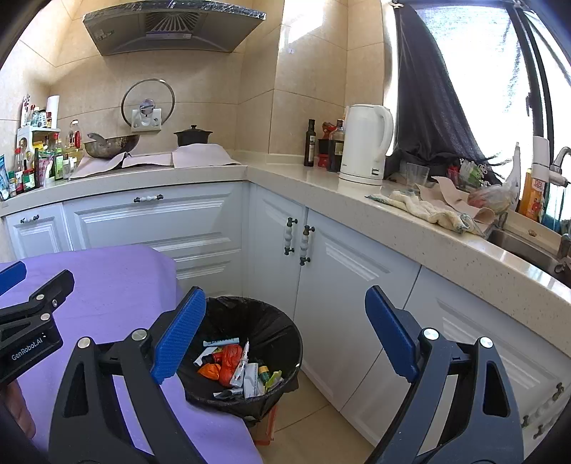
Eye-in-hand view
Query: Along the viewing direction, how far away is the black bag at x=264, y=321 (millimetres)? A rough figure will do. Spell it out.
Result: four hundred sixty millimetres
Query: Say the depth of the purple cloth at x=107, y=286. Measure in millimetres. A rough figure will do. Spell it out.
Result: three hundred thirty-two millimetres
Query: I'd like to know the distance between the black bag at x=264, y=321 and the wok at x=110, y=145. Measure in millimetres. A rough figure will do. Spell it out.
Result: nine hundred thirty-seven millimetres
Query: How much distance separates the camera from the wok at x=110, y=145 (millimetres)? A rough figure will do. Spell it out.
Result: six hundred seventy-three millimetres
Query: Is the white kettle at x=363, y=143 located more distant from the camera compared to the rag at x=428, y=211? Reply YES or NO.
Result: YES
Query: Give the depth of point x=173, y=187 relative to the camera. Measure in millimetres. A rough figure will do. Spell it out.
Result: seven hundred forty-six millimetres
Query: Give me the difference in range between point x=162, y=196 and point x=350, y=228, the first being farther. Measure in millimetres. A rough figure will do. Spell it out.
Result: two hundred forty-seven millimetres
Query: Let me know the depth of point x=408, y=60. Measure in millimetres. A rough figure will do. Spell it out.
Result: seven hundred eighteen millimetres
